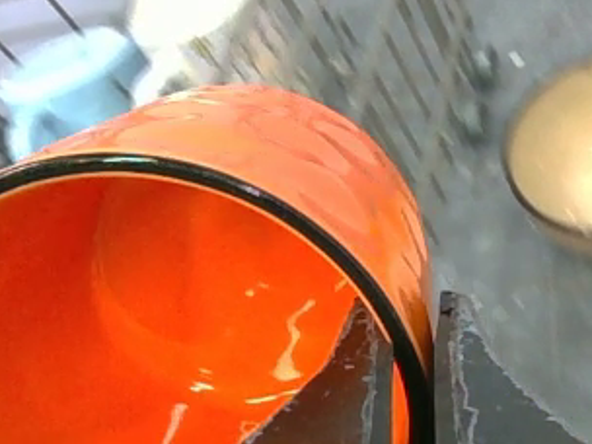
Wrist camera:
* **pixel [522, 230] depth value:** 0.511 meters
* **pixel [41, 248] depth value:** 0.162 meters
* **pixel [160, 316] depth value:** 0.186 meters
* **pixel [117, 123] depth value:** 0.144 meters
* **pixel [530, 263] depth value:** 0.494 meters
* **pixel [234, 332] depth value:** 0.186 meters
